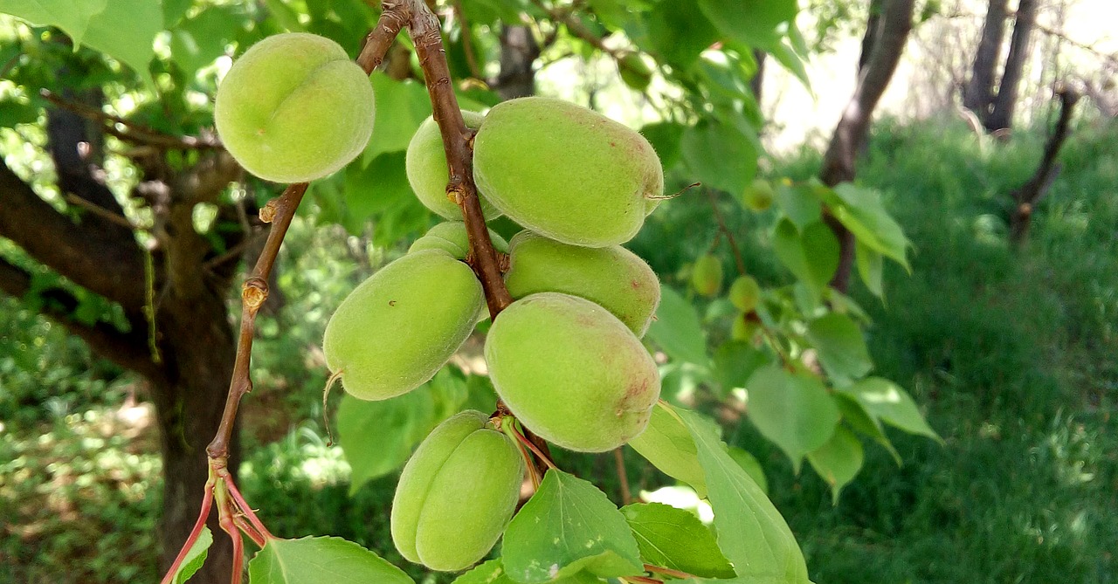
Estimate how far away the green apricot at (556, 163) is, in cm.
23.4
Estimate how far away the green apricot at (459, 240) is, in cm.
26.2
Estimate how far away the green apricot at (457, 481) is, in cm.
23.8
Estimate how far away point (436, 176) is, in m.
0.272
